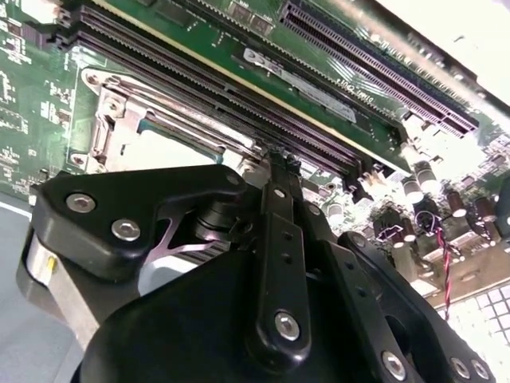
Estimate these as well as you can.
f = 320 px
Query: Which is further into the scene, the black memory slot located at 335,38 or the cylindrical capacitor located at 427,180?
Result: cylindrical capacitor
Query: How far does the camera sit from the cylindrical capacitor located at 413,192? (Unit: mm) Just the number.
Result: 154
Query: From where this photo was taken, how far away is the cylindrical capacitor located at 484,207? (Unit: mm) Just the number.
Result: 159
